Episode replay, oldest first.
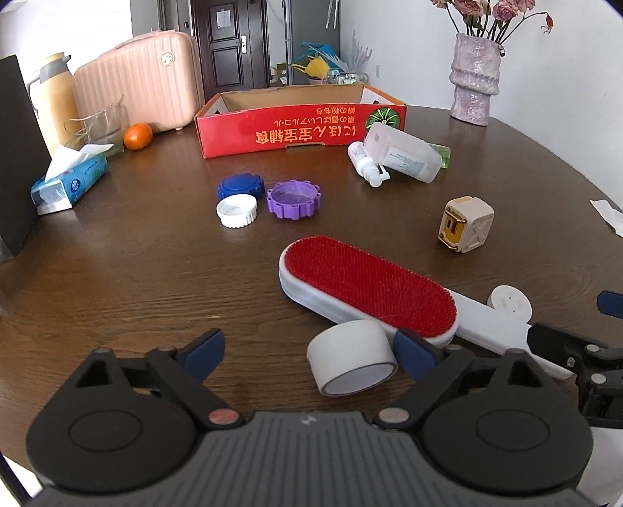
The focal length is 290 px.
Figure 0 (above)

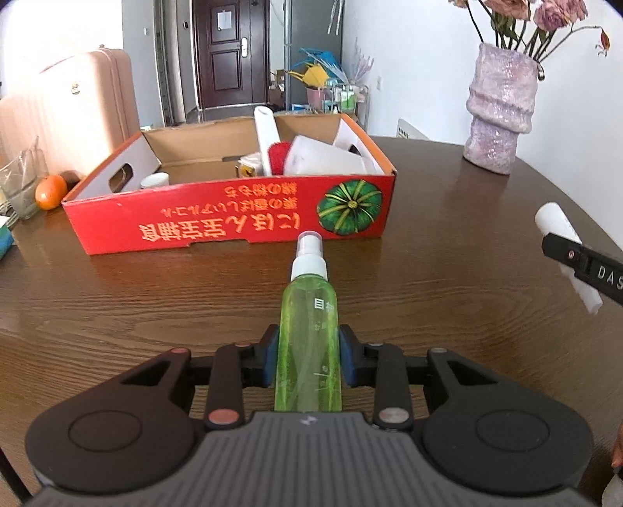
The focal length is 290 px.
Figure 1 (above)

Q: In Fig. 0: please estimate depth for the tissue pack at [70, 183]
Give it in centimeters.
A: 33.1 cm
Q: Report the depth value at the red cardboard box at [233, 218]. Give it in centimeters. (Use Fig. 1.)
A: 25.1 cm
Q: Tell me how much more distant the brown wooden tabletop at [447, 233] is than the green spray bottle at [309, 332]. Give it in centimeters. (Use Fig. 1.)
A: 17.2 cm
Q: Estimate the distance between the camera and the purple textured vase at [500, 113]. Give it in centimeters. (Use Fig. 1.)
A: 37.7 cm
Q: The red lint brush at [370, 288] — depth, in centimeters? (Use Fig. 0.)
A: 18.2 cm
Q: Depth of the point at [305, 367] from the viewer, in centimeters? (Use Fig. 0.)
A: 17.3 cm
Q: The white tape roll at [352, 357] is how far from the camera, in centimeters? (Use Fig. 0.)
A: 13.2 cm
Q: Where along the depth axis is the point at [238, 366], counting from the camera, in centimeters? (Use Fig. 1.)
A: 8.5 cm
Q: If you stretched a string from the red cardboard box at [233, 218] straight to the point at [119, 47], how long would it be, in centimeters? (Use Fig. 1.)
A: 277.6 cm
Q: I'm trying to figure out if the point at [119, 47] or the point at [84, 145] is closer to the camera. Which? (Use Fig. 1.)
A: The point at [84, 145]
